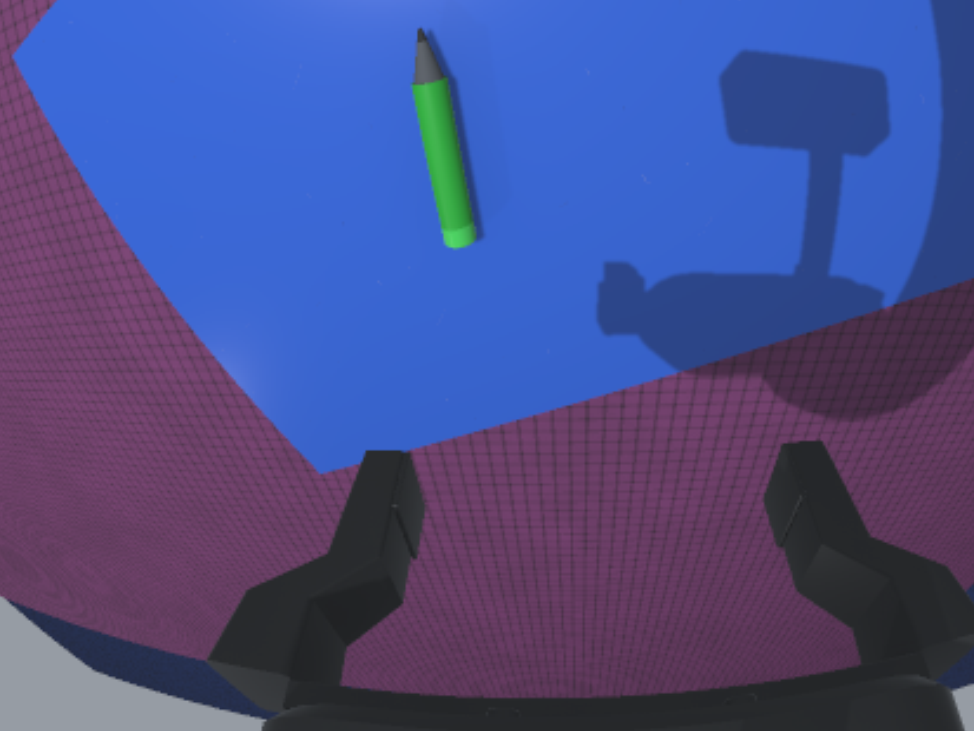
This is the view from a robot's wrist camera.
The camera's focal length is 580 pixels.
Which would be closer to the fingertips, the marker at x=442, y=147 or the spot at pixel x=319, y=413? the marker at x=442, y=147
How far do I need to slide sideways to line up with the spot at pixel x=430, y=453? left 4.1in
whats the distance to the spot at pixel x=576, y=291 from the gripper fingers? around 8.0in
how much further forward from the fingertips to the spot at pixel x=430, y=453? around 7.7in
